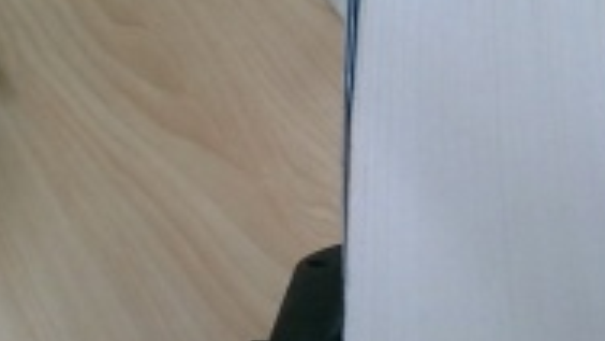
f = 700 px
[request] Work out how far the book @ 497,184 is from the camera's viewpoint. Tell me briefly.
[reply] Around 7.9 centimetres.
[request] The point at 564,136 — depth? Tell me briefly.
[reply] It's roughly 8.0 centimetres from the lens.
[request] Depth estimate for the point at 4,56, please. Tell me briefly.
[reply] Estimated at 41.0 centimetres.
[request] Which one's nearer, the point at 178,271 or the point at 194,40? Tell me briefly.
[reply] I'd say the point at 178,271.
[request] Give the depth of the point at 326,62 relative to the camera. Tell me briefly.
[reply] Roughly 39.9 centimetres.
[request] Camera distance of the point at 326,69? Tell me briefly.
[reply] Around 39.7 centimetres.
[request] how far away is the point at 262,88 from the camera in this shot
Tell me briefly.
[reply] Its depth is about 39.2 centimetres.
